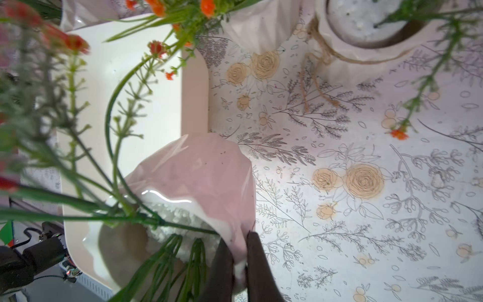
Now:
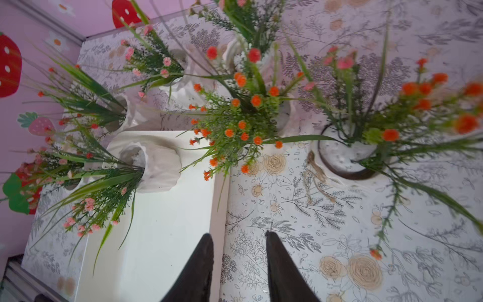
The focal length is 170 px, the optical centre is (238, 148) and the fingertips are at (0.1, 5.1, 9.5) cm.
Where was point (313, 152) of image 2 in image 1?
[317, 17]
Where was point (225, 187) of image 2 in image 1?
[204, 99]
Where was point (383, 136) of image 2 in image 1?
out of view
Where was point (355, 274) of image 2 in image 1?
[352, 184]
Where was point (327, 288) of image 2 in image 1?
[318, 200]
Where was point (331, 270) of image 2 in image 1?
[325, 182]
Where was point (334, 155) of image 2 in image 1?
[348, 21]
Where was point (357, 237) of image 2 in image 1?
[360, 145]
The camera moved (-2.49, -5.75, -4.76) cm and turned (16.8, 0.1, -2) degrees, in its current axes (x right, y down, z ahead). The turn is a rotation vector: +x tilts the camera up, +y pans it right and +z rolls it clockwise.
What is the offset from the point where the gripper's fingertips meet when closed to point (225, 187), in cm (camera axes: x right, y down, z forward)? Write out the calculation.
Same point in image 1: (204, 99)
Lens distortion: small, but non-square pixels can throw off triangulation
Depth by eye ≈ 29.4 cm
Right of the camera ≈ -2.3 cm
Down from the camera ≈ 6.3 cm
Offset = (right, down, depth) − fingertips = (-2.3, 6.3, 29.4) − (0.1, 5.1, 9.5) = (-2.4, 1.2, 19.9) cm
Between the fingers? no
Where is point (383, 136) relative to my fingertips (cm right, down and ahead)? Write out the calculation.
Same point in image 1: out of view, so can't triangulate
Depth by eye ≈ 14.2 cm
Right of the camera = (x − centre x) × depth ÷ focal length = (383 − 238) × 14.2 ÷ 170 = 12.1 cm
Down from the camera = (y − centre y) × depth ÷ focal length = (136 − 148) × 14.2 ÷ 170 = -1.0 cm
Offset = (right, down, depth) − fingertips = (12.1, -1.0, 14.2) − (0.1, 5.1, 9.5) = (12.0, -6.1, 4.7) cm
Between the fingers? no
